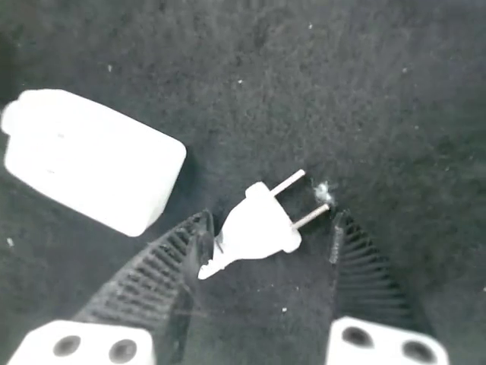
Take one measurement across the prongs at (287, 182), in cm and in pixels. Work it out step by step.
Real size ≈ 1.3 cm
Edges: (271, 194), (304, 171)
Apparent size = √((304 − 271)² + (194 − 171)²) = 40 px
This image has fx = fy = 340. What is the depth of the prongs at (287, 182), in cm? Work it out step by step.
Depth = focal length × real size ÷ apparent size = 340 × 1.3 ÷ 40 = 11.1 cm
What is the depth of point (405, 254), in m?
0.12
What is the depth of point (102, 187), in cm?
10.1
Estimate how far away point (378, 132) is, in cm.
10.9
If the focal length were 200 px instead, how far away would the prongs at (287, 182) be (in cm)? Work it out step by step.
Depth = focal length × real size ÷ apparent size = 200 × 1.3 ÷ 40 = 6.5 cm
